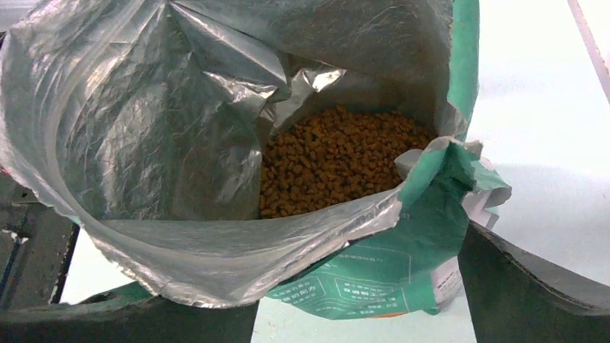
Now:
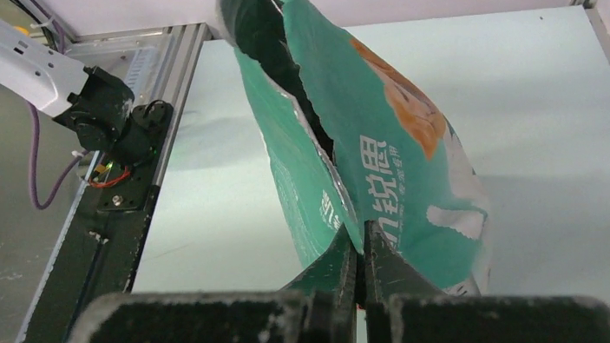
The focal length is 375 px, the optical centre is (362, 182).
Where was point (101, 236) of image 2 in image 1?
[18, 235]
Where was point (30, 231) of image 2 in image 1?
out of view
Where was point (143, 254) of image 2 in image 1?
[73, 257]
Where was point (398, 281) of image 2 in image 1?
on the gripper
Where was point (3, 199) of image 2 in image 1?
out of view
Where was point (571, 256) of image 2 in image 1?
[550, 254]
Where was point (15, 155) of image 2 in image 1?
out of view
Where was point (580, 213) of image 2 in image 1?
[559, 208]
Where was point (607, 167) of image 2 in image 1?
[585, 160]
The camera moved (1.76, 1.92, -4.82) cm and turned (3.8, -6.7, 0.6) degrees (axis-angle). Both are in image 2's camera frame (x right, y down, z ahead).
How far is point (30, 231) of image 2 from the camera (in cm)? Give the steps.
In image 1: out of view, so can't triangulate
Depth by eye ≈ 54.6 cm
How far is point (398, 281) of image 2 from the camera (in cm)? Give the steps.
In image 1: it moves with the camera, so can't triangulate
Depth by eye ≈ 8.6 cm
